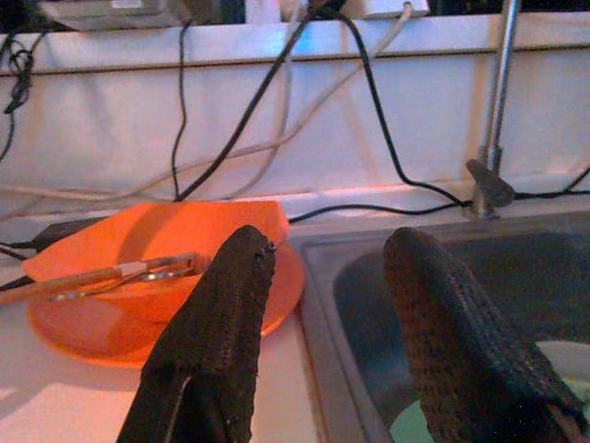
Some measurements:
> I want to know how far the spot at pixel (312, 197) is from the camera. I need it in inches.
Somewhere near 19.6 inches.
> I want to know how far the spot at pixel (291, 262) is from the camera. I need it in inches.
Somewhere near 14.0 inches.
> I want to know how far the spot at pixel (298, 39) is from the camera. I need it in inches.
Somewhere near 16.3 inches.
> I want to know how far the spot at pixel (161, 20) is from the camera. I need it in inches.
Somewhere near 15.1 inches.
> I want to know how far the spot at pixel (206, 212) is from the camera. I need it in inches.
Somewhere near 15.4 inches.
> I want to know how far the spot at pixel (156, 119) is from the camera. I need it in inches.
Somewhere near 17.5 inches.
